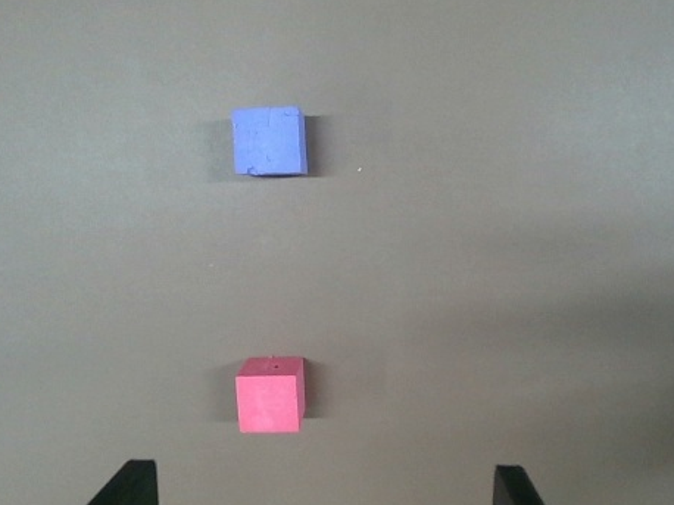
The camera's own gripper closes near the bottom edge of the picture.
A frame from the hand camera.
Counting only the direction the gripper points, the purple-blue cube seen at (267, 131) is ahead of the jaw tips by 37.2cm.
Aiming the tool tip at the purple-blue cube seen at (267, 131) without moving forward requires 7.7cm left and 16.7cm up.
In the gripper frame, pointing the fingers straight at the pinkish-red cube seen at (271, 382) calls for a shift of 7.9cm left and 7.0cm down.
